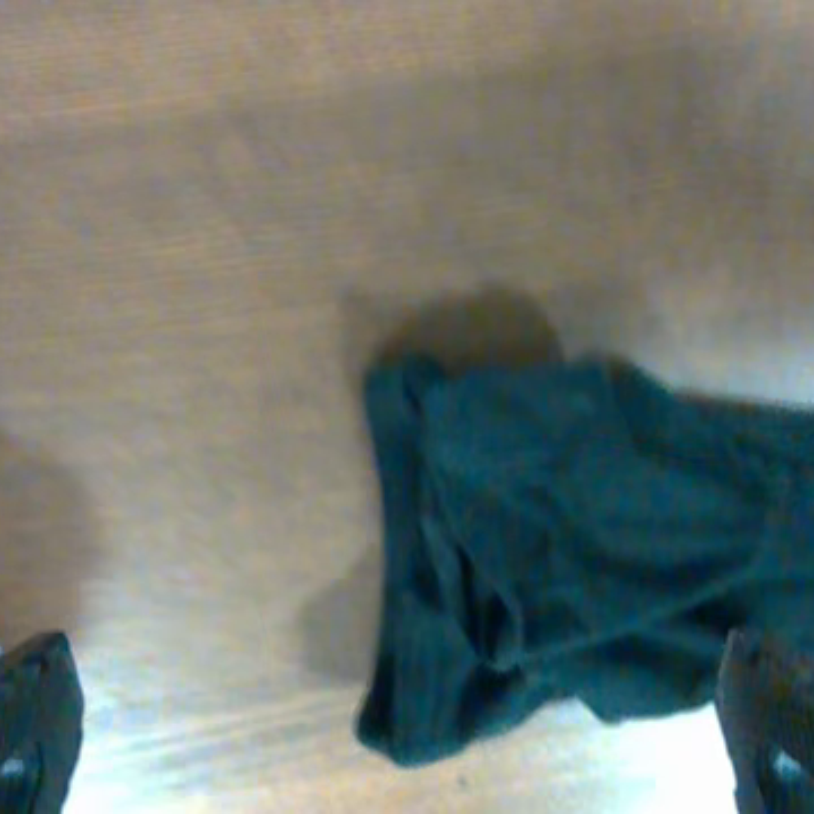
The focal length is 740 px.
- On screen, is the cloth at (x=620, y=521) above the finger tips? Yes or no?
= Yes.
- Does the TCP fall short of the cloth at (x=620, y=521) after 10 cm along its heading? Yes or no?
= Yes.
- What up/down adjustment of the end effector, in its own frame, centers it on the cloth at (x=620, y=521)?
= Down by 8.9 cm.
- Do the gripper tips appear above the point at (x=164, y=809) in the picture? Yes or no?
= Yes.
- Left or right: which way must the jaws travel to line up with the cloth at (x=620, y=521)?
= right
